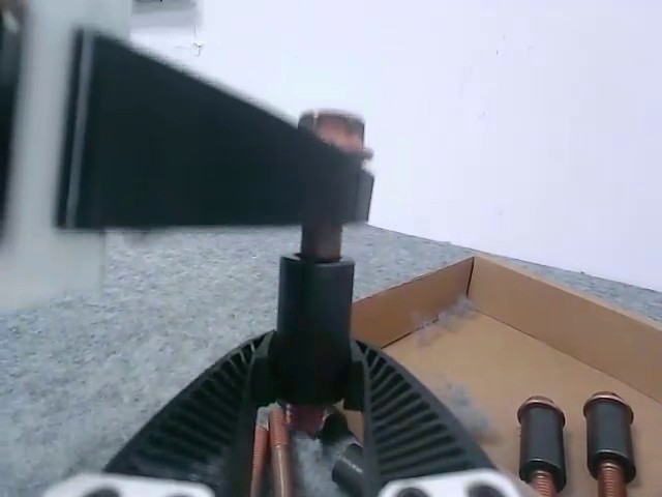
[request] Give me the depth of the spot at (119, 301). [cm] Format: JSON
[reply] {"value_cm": 34.1}
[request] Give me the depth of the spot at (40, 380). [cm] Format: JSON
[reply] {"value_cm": 25.8}
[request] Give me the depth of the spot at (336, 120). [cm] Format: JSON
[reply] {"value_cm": 10.8}
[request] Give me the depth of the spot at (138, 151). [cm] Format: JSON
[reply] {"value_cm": 6.0}
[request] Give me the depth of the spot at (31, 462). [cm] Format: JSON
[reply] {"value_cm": 20.6}
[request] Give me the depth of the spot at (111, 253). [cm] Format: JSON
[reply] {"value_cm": 42.0}
